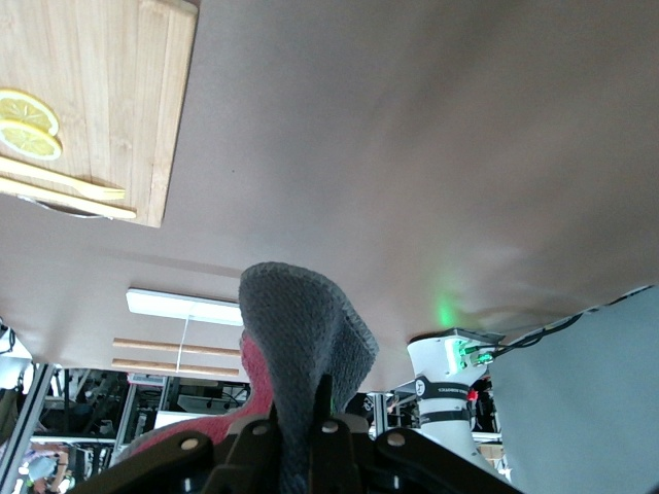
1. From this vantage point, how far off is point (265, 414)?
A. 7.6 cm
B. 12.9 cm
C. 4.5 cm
B
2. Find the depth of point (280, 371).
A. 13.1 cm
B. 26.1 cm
A
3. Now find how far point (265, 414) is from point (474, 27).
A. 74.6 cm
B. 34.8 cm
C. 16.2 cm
B
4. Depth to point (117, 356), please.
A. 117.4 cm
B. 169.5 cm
A
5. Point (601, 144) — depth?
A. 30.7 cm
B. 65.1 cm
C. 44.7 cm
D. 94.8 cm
C
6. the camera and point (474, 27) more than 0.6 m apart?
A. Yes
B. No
B
